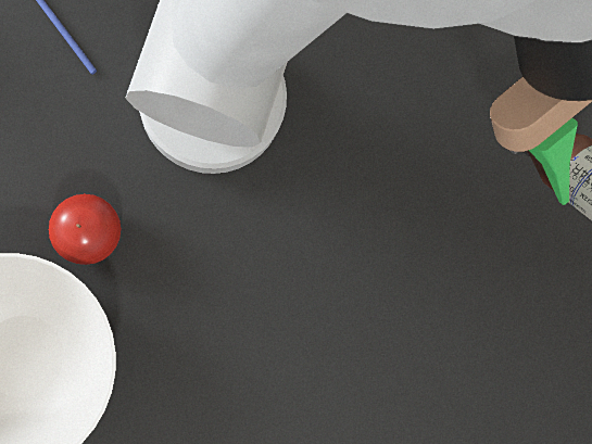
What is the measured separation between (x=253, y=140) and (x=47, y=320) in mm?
269

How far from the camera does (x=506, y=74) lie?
704mm

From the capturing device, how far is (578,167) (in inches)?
20.92

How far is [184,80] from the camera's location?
450mm

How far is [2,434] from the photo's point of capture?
1.895ft

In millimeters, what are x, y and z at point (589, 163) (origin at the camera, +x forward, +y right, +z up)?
(529, 217, 44)

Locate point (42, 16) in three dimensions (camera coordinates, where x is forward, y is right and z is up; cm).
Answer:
(64.0, -24.4, 19.8)

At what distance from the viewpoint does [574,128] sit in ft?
1.431

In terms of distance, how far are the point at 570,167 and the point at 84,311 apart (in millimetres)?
417

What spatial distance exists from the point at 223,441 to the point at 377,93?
0.365 m

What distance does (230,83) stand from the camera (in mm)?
447

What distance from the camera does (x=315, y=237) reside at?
0.659 metres

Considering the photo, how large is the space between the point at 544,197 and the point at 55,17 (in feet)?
1.664

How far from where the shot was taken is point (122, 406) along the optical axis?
61.7cm

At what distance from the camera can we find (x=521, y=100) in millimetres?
423

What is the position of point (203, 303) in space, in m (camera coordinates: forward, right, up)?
(0.637, -0.087, -0.077)
